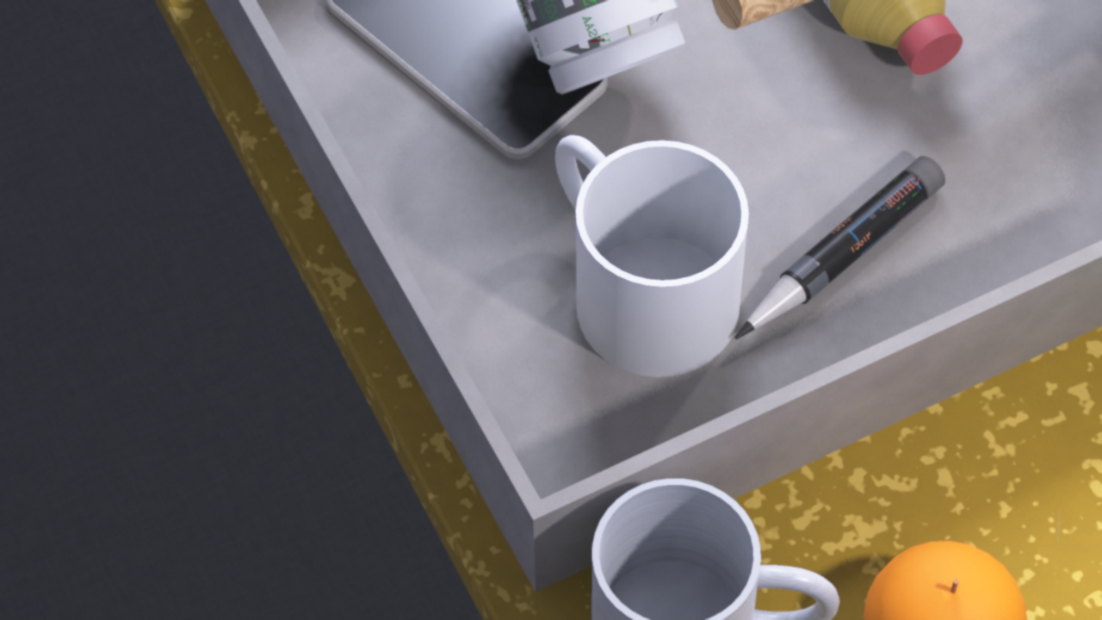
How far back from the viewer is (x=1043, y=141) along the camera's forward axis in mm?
1421

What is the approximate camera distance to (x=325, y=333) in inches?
95.24

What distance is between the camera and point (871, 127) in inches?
56.16

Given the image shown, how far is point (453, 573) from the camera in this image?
2303 millimetres

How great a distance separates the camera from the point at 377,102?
1.437 metres

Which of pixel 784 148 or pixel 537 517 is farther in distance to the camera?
pixel 784 148

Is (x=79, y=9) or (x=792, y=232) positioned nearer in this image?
(x=792, y=232)

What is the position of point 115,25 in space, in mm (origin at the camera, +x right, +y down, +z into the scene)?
(-399, -261, 2586)

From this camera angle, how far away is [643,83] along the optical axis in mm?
1441

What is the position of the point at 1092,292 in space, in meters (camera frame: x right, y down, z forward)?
(0.255, -0.008, 1.331)

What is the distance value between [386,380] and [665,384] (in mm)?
134

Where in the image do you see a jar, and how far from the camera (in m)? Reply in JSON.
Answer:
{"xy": [598, 36], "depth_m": 1.364}

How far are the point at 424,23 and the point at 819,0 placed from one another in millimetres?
206

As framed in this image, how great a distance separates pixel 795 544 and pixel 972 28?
0.310m

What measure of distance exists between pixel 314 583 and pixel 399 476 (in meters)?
0.118

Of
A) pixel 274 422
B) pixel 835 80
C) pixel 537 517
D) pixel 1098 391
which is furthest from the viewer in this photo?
pixel 274 422

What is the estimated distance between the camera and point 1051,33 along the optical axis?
4.774ft

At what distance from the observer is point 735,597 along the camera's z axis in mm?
1295

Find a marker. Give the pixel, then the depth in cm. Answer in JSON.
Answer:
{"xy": [849, 240], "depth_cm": 137.1}
